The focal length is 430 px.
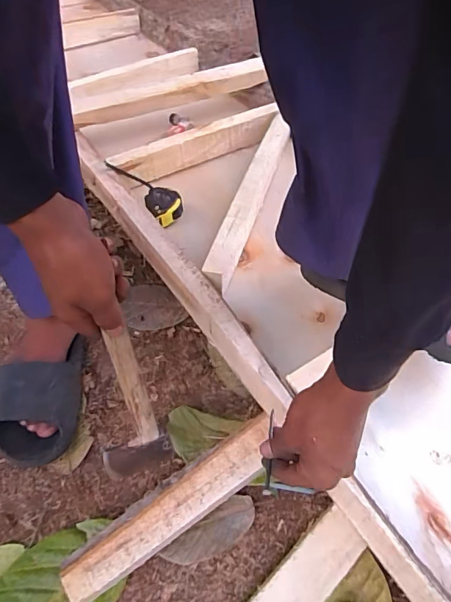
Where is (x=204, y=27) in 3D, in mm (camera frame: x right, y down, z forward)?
(-76, -1001, 1588)

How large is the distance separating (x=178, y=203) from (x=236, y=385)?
1.192ft

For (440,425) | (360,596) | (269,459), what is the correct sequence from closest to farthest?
(269,459), (360,596), (440,425)

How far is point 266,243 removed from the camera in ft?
2.557

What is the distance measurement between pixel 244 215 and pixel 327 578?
0.531 m

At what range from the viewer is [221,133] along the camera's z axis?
2.983ft

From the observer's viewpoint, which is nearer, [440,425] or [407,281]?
[407,281]

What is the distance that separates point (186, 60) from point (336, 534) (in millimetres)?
1167

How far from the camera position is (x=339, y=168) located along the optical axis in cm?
39.4

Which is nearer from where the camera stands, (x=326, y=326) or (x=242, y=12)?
(x=326, y=326)

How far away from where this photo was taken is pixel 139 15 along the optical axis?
1.361 metres

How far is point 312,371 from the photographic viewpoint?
1.747ft

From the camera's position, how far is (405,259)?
0.254m

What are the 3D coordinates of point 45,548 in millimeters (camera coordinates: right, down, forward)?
(-213, 293, 502)

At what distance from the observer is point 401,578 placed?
434mm

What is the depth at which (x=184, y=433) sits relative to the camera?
23.01 inches

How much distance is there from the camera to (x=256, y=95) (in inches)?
41.09

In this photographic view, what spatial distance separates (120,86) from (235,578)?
106.0 centimetres

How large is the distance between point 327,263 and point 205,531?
0.359 metres

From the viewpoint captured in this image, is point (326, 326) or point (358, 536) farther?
point (326, 326)

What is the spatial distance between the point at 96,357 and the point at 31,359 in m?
0.098

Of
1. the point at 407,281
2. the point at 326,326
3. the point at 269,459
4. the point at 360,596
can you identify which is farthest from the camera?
the point at 326,326

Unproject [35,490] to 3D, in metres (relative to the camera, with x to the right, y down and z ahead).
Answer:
(-0.248, 0.247, 0.555)
